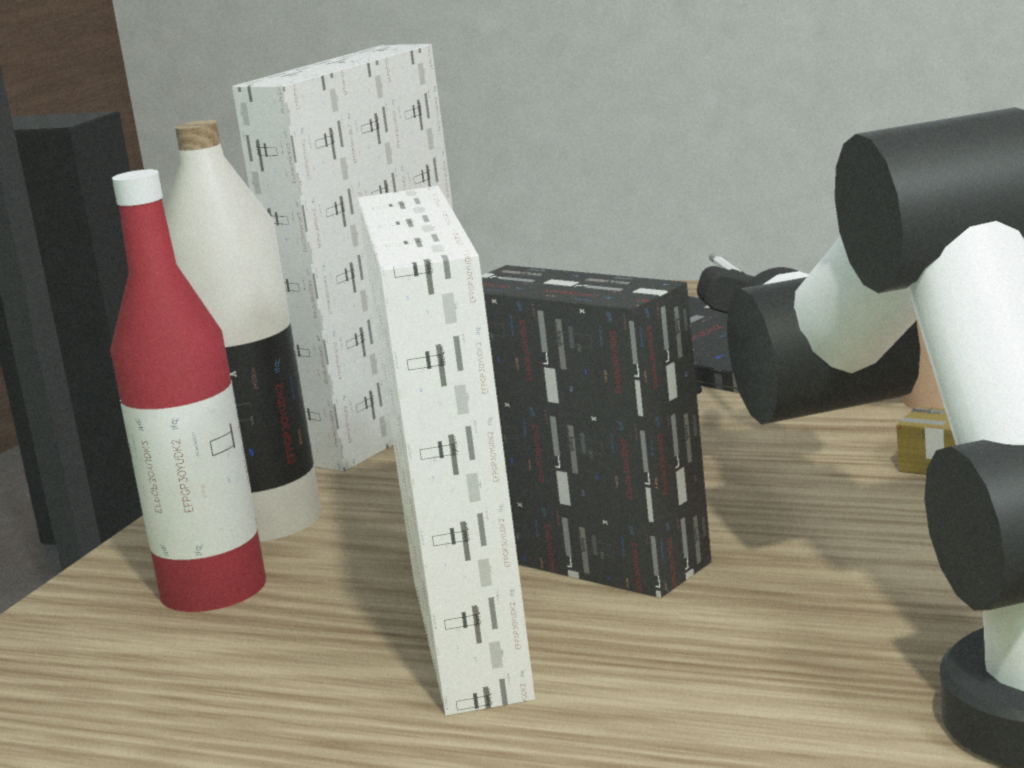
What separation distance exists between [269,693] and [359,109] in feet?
1.725

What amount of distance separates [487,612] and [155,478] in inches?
11.46

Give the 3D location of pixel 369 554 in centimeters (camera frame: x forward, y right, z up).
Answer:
(125.7, -10.4, -12.4)

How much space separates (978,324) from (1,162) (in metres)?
2.076

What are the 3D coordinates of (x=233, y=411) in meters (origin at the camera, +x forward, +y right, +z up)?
(1.185, -0.191, -0.019)

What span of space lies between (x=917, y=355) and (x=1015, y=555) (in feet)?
0.778

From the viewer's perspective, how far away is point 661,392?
3.624 feet

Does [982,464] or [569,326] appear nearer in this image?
[982,464]

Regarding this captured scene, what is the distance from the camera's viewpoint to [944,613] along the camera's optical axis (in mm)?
1067

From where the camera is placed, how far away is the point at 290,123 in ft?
4.374

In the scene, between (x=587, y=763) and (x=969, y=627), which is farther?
(x=969, y=627)

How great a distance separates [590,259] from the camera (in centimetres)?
409.3

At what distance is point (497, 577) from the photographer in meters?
0.996

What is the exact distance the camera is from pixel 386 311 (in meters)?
0.940

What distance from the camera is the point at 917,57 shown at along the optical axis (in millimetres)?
3602

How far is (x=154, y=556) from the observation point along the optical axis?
1.202 metres

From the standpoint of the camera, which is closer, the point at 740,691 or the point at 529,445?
the point at 740,691
